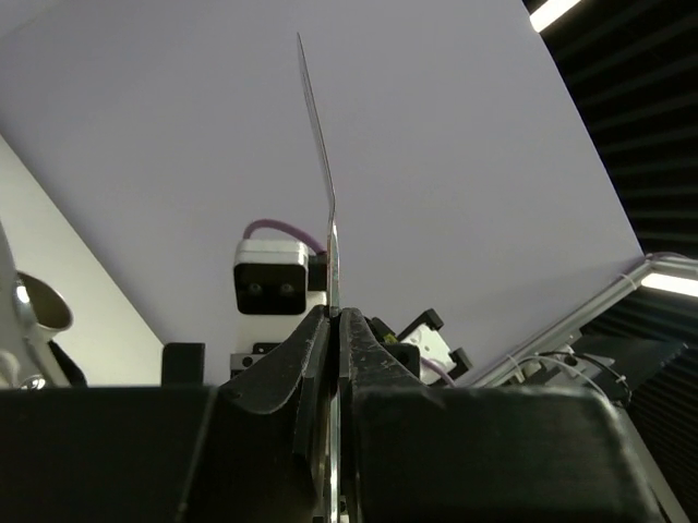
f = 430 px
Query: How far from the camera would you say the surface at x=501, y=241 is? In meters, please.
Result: 0.877 meters
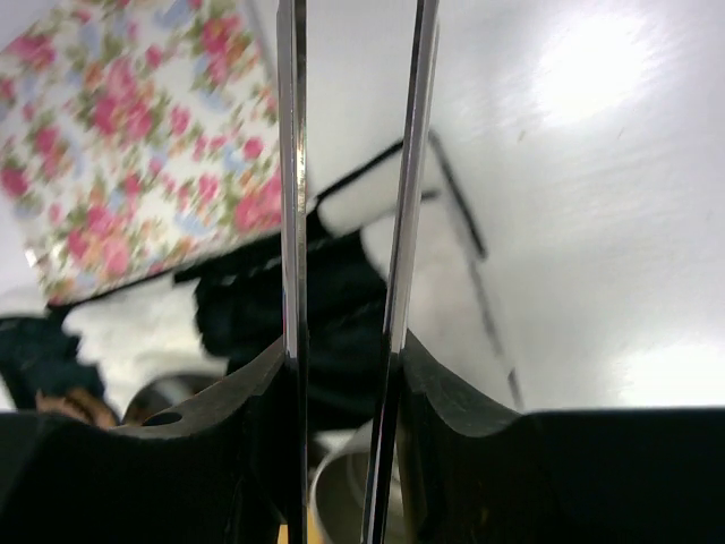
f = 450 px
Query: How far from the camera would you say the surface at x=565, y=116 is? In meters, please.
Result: 0.233 meters
